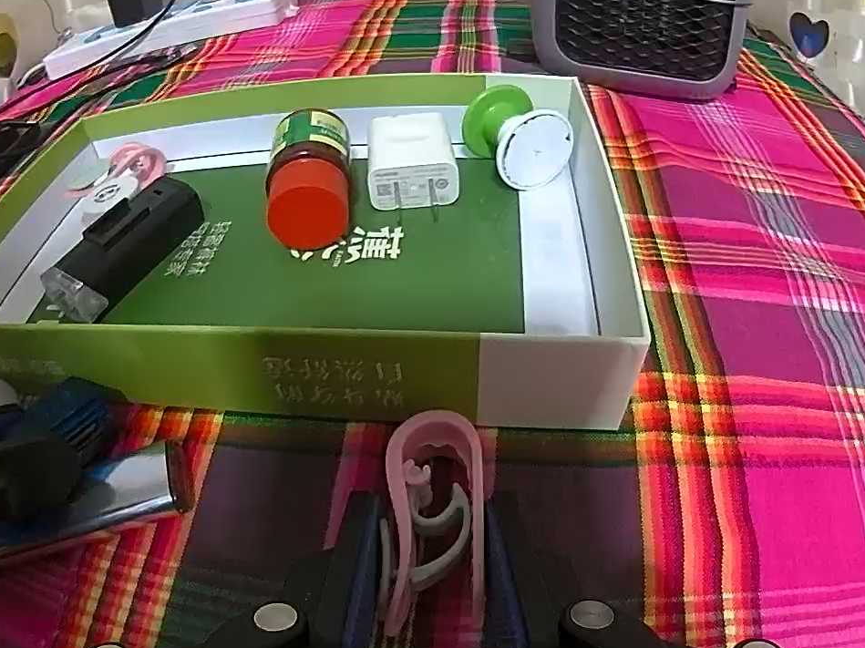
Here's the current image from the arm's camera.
Please say whether the white charger near (412,172) is too wide for gripper fingers that open to 20 millimetres. yes
Vertically in the frame, which direction is the white charger near (412,172) from the pink clip near (435,496): down or up? up
